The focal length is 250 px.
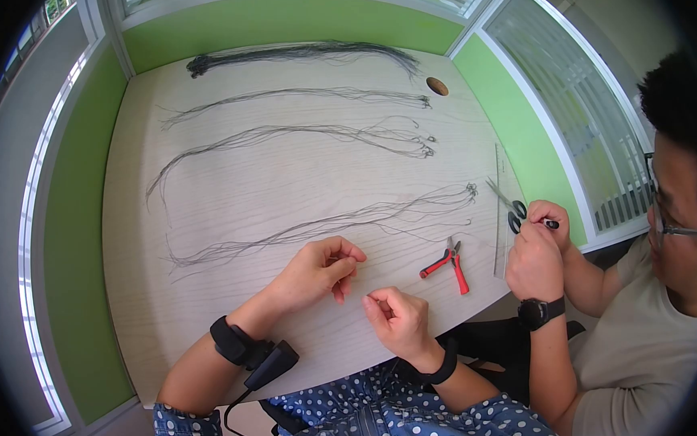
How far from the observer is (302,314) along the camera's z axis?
28.9 cm

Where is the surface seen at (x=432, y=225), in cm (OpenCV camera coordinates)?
(13.2, 1.2, 37.3)

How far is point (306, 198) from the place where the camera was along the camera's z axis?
0.330 meters

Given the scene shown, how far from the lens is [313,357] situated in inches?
10.82

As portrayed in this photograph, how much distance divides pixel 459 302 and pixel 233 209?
35.8 centimetres

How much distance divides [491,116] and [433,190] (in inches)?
12.54

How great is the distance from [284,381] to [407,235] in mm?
265

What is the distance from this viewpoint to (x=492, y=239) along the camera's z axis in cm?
40.0

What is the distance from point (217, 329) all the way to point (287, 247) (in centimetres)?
13.5

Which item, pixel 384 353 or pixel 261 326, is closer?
pixel 261 326

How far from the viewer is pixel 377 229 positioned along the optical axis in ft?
1.127

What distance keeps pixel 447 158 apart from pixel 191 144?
43.1cm

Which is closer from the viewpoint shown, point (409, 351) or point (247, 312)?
point (247, 312)

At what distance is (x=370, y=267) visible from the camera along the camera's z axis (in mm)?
327

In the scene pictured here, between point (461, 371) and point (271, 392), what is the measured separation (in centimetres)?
25.7

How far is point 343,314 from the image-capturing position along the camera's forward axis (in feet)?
0.990

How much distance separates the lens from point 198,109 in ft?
1.043

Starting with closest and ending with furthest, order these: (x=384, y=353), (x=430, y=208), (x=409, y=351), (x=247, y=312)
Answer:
(x=247, y=312), (x=409, y=351), (x=384, y=353), (x=430, y=208)

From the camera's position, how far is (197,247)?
27.0cm

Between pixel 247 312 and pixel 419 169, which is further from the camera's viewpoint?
pixel 419 169

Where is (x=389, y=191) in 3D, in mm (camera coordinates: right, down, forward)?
(61, -39, 366)

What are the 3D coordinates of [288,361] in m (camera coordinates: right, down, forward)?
(-0.066, 0.154, 0.230)

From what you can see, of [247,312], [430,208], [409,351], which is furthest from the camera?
[430,208]
